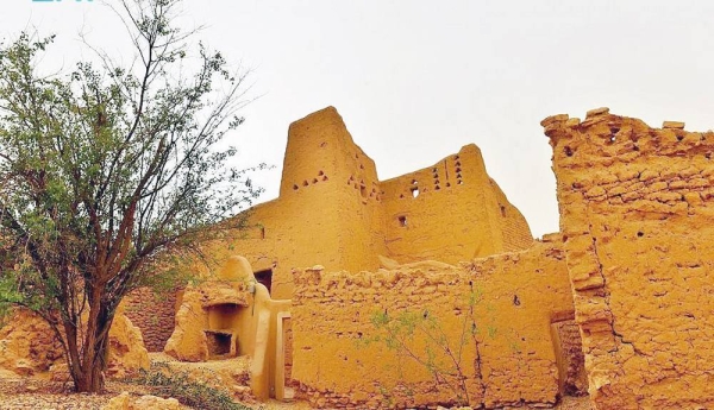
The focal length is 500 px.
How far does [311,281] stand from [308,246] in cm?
726

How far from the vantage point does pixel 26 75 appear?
23.7 ft

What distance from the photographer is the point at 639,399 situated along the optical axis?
4.79 m

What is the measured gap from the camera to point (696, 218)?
5133 mm

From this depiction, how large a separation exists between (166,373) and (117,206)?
3927 millimetres

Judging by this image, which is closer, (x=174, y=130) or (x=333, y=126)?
(x=174, y=130)

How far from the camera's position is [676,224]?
5.18 meters

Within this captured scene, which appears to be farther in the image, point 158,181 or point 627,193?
point 158,181

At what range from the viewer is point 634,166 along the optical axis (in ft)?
18.0

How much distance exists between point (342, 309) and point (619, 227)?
16.5 feet

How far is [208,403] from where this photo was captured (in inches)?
302

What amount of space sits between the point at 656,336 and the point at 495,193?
42.3ft

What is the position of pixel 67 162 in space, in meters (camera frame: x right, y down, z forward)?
(-4.05, -0.60, 7.02)

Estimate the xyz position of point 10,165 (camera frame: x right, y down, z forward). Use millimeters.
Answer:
(-4788, -542, 6934)

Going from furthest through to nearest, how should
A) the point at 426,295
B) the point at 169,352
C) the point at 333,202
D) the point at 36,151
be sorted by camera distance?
the point at 333,202 > the point at 169,352 > the point at 426,295 > the point at 36,151

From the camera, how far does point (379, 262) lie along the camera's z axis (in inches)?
690

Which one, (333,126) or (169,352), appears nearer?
(169,352)

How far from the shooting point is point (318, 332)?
9.06 m

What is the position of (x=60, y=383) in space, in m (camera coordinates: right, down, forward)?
(-4.50, 2.71, 7.61)

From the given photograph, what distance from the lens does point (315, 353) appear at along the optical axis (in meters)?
8.98

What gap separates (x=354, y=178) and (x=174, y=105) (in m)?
9.74

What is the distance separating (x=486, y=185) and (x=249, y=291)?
8364mm

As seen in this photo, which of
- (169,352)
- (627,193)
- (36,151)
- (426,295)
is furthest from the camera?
(169,352)
